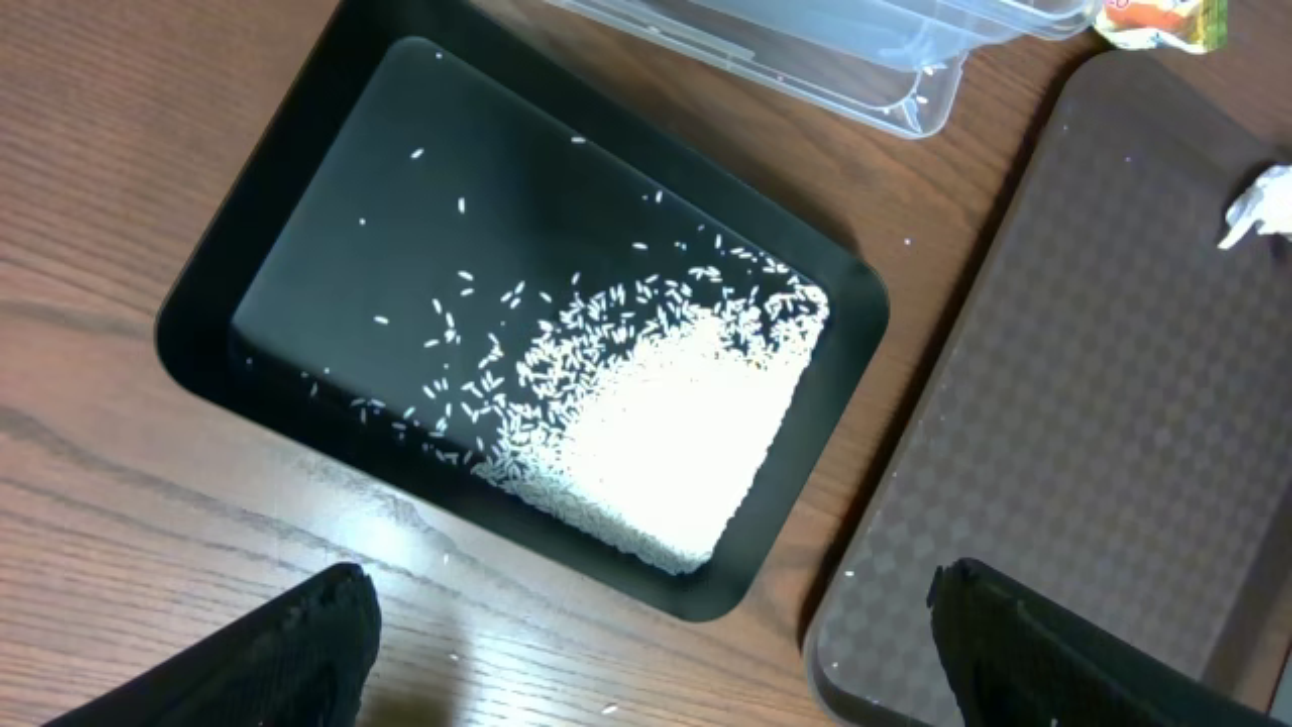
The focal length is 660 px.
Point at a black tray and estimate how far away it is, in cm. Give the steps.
Location: (263, 390)
Edges: (252, 157), (815, 457)
Apparent span = √((815 - 252)² + (457 - 157)²) = 638 px
Physical span ≈ 30.0 cm
Distance = focal length · physical span / apparent span = 660 · 30.0 / 638 = 31.0 cm
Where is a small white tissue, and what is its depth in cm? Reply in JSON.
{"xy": [1262, 209], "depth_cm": 39.0}
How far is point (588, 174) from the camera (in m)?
0.317
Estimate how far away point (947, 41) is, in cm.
30.6
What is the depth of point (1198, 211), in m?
0.396
